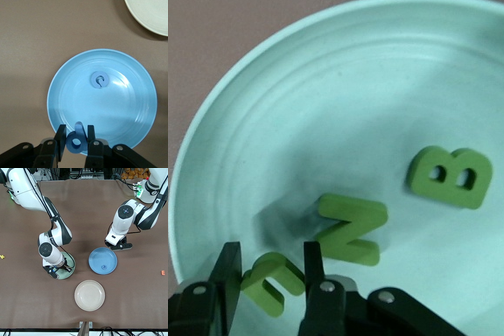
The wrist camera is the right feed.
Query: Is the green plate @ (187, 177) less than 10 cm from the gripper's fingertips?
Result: Yes.
